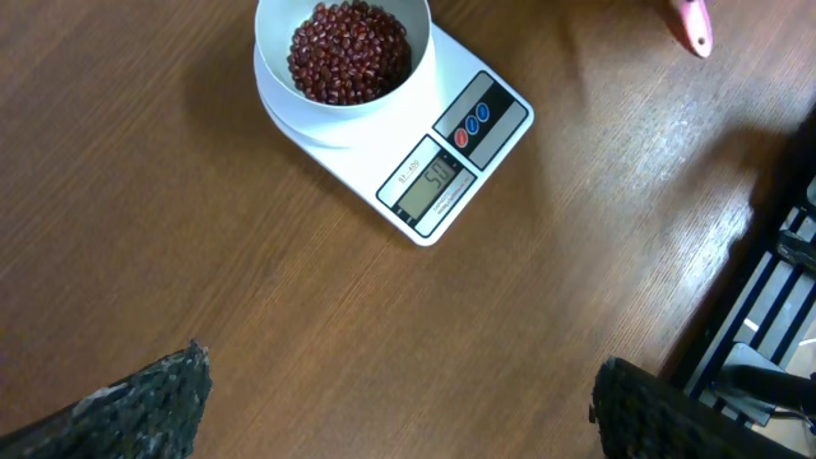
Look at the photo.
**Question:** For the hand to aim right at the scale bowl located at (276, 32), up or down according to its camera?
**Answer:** Nudge it up.

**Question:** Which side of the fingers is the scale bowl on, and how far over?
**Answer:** 9.7 centimetres to the left, roughly.

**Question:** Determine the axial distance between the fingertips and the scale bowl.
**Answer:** 26.1 centimetres forward.

